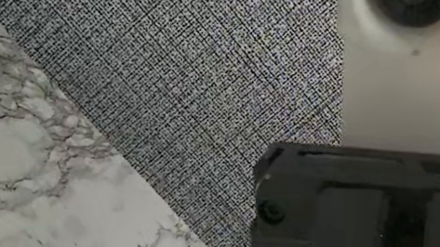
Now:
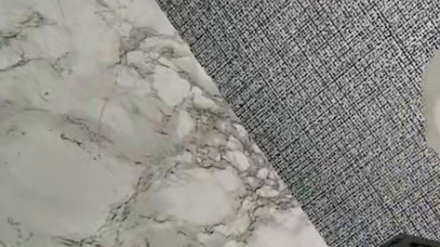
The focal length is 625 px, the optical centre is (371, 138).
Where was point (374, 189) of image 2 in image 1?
[202, 129]
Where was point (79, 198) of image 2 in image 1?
out of view
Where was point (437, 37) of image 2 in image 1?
out of view
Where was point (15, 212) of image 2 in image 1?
out of view
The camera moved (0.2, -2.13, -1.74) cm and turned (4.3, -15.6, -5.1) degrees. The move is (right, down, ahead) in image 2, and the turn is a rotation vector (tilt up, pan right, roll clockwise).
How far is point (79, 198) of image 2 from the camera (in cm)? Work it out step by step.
Match in image 1: out of view, so can't triangulate
Depth ≈ 43.5 cm
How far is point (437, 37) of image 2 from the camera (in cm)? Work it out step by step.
Match in image 1: out of view, so can't triangulate
Depth ≈ 68.4 cm
